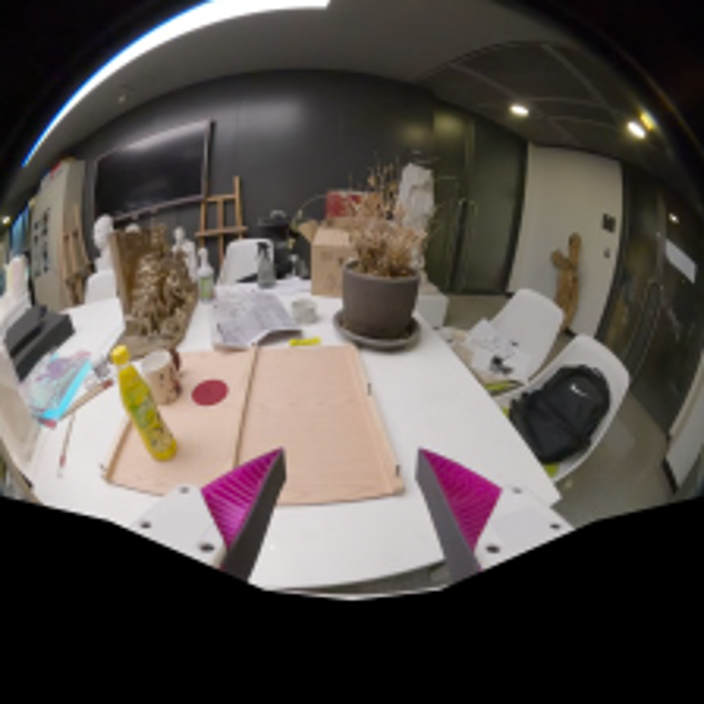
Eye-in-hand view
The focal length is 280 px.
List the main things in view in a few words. Table, wooden board, bottle, mug, potted plant, papers, chairs, backpack, wall screen, easels
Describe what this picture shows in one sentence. A gripper with magenta-lined fingers faces a white table holding a light wooden board, a yellow bottle, a mug, papers and a potted dried plant, in a room with white chairs, easels and a dark wall.
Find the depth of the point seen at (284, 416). roughly 53.7 centimeters
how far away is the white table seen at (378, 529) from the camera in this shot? roughly 34.7 centimeters
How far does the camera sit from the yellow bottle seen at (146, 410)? roughly 33.7 centimeters
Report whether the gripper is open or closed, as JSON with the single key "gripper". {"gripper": "open"}
